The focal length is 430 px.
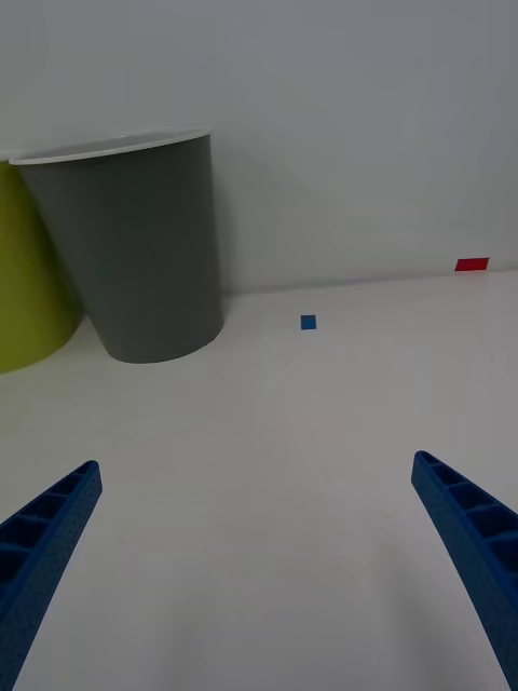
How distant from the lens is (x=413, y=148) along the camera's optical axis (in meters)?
0.508

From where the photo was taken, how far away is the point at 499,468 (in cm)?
30.2

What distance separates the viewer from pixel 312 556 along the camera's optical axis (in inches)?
10.90

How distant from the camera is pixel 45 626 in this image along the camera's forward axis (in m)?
0.280

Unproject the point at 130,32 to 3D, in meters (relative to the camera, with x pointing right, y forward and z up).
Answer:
(-0.145, 0.487, 0.367)

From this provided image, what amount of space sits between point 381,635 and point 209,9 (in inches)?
23.26

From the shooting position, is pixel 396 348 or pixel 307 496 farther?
pixel 396 348

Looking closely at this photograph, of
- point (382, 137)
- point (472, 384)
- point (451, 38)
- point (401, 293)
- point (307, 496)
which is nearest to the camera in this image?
point (307, 496)

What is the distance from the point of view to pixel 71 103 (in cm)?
53.8

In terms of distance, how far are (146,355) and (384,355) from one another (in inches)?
11.03

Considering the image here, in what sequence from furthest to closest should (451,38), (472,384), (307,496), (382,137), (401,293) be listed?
(401,293) > (382,137) > (451,38) > (472,384) > (307,496)

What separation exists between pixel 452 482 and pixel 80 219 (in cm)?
41.9

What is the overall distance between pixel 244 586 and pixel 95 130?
55.9 cm

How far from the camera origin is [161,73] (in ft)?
1.659

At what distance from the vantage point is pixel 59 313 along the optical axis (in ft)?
1.953

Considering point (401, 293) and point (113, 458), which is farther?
point (401, 293)

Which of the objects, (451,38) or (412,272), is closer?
(451,38)

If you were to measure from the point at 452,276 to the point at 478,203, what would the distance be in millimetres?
100

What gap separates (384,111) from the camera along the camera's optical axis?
0.491 metres

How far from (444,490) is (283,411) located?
0.930 feet

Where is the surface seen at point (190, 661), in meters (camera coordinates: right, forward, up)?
(-0.037, 0.244, -0.182)

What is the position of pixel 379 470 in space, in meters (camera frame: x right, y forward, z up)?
(0.095, 0.324, -0.093)

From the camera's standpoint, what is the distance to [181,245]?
0.456 m
